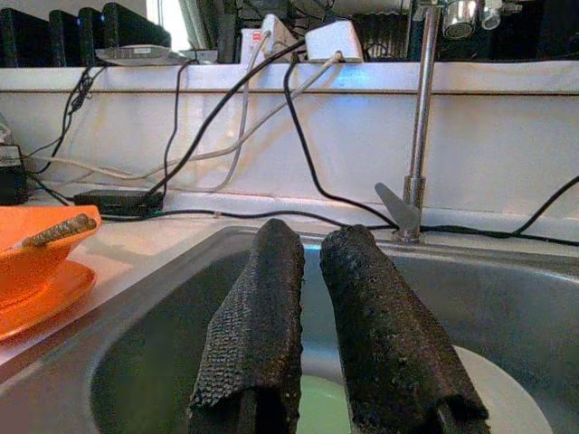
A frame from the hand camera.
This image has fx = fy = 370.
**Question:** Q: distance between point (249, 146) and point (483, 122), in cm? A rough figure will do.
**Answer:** Somewhere around 33 centimeters.

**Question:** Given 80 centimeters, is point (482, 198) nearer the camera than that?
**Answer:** Yes

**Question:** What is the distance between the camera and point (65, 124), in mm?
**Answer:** About 640 millimeters from the camera.

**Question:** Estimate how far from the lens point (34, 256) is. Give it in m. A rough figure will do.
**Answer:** That's 0.26 meters.

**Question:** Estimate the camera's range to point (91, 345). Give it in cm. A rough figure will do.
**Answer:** The depth is 25 centimeters.

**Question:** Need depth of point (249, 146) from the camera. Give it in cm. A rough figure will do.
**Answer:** It's 57 centimeters away.

